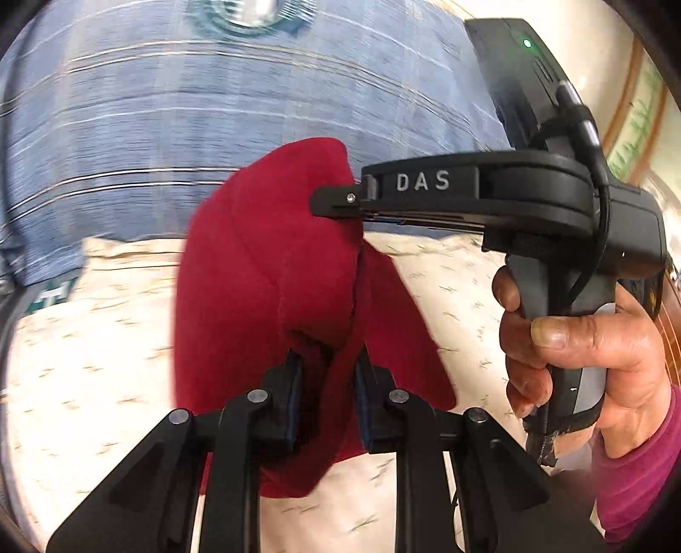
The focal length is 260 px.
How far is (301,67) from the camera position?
238 mm

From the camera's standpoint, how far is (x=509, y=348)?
0.295ft

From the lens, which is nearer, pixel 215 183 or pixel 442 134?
pixel 215 183

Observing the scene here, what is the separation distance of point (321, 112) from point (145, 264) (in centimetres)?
28.1

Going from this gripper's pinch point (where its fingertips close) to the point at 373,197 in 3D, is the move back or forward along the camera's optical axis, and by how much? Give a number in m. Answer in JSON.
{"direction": "back", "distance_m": 0.043}

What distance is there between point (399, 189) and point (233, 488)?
3.70 inches

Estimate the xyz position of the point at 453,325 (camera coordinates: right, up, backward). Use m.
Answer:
(0.159, -0.059, -0.302)

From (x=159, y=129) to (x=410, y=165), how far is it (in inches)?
11.00

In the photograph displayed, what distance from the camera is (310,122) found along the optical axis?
0.279 m

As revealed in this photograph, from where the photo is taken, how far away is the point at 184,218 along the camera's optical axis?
27.2 centimetres

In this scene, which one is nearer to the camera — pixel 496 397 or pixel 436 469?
pixel 436 469

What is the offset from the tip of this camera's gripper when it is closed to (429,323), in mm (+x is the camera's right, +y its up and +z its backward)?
(122, -18, -165)

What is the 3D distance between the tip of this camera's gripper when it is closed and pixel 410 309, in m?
0.194

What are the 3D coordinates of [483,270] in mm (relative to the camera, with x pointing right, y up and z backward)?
(284, 15, -418)

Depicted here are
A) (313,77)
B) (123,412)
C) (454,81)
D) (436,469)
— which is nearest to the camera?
(436,469)

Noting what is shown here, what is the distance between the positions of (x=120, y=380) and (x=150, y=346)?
45 mm

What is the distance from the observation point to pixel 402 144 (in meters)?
0.340

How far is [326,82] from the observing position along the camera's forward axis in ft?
0.847

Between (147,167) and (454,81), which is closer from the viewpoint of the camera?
(147,167)

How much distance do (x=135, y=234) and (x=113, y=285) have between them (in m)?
0.069

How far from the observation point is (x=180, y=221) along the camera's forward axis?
272mm

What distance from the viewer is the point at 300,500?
14.2cm

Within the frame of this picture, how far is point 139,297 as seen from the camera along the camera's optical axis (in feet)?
0.715

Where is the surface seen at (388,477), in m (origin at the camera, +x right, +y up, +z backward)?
(0.050, -0.162, -0.164)

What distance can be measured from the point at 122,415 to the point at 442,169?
0.257 metres

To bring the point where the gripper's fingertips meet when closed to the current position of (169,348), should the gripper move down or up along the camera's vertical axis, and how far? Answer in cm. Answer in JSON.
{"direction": "down", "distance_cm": 2.7}

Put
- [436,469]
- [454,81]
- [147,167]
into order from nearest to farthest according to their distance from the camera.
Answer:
[436,469]
[147,167]
[454,81]
